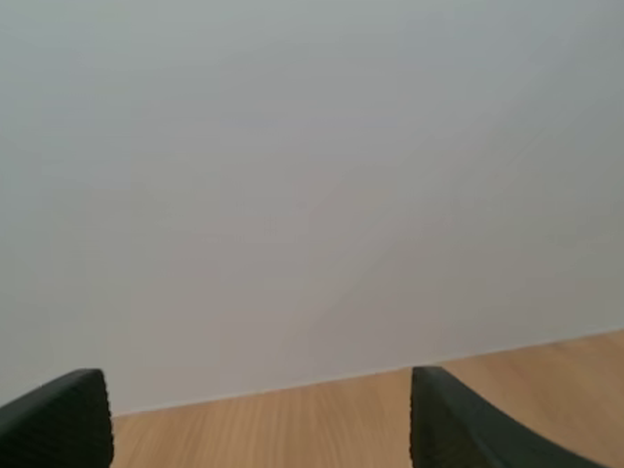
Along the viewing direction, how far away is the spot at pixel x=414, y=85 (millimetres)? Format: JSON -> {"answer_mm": 441}
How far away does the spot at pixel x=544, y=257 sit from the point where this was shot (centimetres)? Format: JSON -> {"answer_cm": 48.2}
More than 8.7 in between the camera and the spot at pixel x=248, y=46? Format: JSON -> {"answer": true}
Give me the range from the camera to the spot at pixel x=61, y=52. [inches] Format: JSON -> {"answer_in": 16.9}
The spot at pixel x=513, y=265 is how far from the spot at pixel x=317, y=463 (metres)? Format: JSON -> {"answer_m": 0.244}
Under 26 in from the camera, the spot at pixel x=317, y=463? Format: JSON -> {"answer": true}
